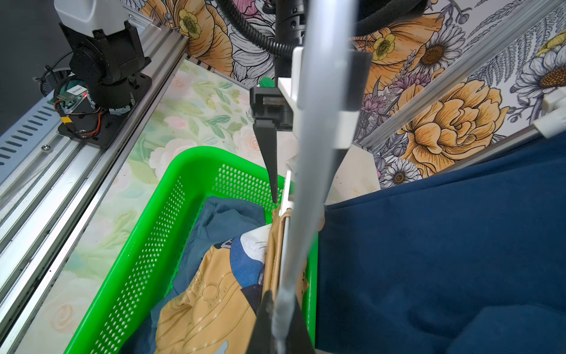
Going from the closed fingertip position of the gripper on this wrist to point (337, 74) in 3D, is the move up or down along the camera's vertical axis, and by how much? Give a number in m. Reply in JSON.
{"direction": "up", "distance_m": 0.070}

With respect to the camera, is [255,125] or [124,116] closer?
[255,125]

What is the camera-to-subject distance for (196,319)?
0.20 meters

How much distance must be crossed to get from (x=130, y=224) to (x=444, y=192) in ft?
1.65

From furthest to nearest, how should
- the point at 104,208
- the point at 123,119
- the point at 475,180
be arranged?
the point at 123,119
the point at 104,208
the point at 475,180

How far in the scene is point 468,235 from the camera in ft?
0.85

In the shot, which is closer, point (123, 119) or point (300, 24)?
point (300, 24)

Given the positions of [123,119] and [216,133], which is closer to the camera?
[123,119]

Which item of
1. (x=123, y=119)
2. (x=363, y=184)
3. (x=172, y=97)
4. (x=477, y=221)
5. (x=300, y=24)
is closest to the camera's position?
(x=300, y=24)

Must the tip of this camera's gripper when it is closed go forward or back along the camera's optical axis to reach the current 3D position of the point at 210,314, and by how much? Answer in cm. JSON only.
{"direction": "forward", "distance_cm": 10.6}

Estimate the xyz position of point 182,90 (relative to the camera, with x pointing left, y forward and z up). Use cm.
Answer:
(23.4, 48.7, 21.6)

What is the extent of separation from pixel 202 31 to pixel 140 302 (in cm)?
60.8

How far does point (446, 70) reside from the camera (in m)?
0.56

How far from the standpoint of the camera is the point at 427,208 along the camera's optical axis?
319mm

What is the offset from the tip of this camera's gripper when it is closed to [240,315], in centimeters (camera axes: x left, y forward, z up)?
(3.8, 10.4, -7.1)

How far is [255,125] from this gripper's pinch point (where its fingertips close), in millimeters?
141

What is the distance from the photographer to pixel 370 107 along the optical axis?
2.228ft

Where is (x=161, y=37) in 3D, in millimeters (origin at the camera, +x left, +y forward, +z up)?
(310, 524, 366)

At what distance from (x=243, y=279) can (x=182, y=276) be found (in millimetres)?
135

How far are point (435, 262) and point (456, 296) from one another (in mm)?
54

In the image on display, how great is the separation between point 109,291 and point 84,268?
0.12 metres

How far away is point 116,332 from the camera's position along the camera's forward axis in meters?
0.23

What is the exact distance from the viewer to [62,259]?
0.27 metres

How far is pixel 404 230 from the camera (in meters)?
0.33

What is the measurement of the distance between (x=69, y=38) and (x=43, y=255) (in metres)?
0.27

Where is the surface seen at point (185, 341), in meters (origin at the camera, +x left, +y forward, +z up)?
(0.090, 0.192, -0.141)

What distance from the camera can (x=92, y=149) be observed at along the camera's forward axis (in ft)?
1.13
